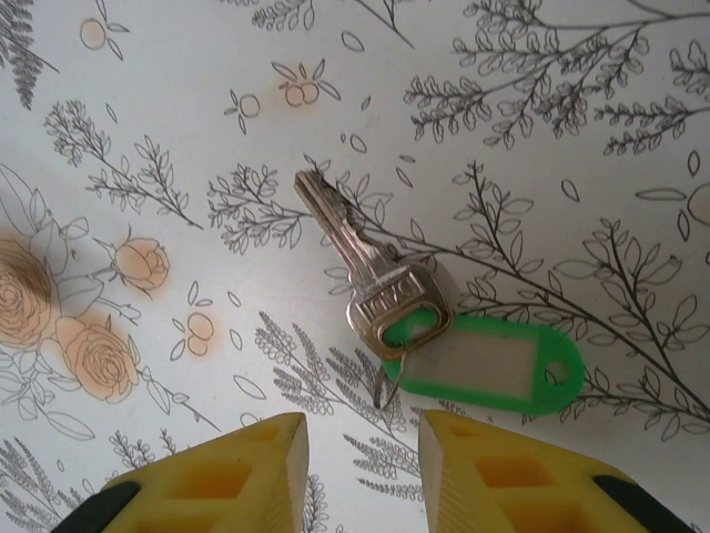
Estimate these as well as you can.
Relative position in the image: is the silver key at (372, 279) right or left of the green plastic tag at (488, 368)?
left

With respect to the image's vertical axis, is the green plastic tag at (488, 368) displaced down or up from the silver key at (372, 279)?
down

